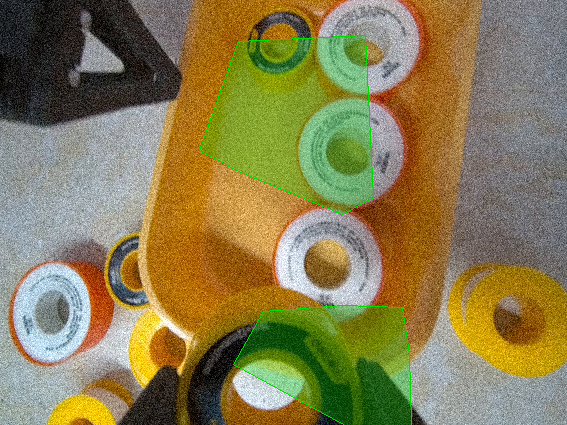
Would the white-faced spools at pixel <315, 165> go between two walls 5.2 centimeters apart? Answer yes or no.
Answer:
no
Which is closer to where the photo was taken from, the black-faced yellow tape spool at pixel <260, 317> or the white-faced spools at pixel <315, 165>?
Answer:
the black-faced yellow tape spool
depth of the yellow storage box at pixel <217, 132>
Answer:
24.4 centimeters
